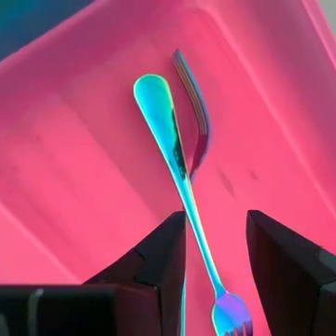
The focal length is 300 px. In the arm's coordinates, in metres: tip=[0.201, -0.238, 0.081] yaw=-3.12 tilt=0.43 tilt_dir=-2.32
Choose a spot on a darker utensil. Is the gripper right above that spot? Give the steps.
Darker utensil: pixel (203, 136)
Where the gripper would land: (166, 191)
Offset right in the image ≈ 0.022 m
Offset up in the image ≈ 0.035 m
Image right, in the arm's axes = (cos(yaw), sin(yaw)) = (cos(-3.12), sin(-3.12)) = (-1.000, -0.022)
Image up, in the arm's axes = (-sin(yaw), cos(yaw)) = (0.022, -1.000)
Move = offset right · image right + offset up · image up = 0.022 · (-1.000, -0.022) + 0.035 · (0.022, -1.000) = (-0.021, -0.035) m
Target = tip + move = (0.201, -0.238) + (-0.021, -0.035) = (0.180, -0.273) m
Distance to move = √((-0.021)² + (-0.035)²) = 0.041 m
Lined up (within 0.02 m)? 0.041 ≥ 0.02, so no
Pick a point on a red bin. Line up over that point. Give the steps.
Red bin: pixel (63, 177)
Where the gripper would land: (166, 191)
Offset right in the image ≈ -0.060 m
Offset up in the image ≈ 0.010 m
Image right, in the arm's axes = (cos(yaw), sin(yaw)) = (cos(-3.12), sin(-3.12)) = (-1.000, -0.022)
Image up, in the arm's axes = (-sin(yaw), cos(yaw)) = (0.022, -1.000)
Move = offset right · image right + offset up · image up = -0.060 · (-1.000, -0.022) + 0.010 · (0.022, -1.000) = (0.060, -0.009) m
Target = tip + move = (0.201, -0.238) + (0.060, -0.009) = (0.261, -0.247) m
Distance to move = √(0.060² + (-0.009)²) = 0.061 m
Lined up already (within 0.02 m)? 0.061 ≥ 0.02, so no
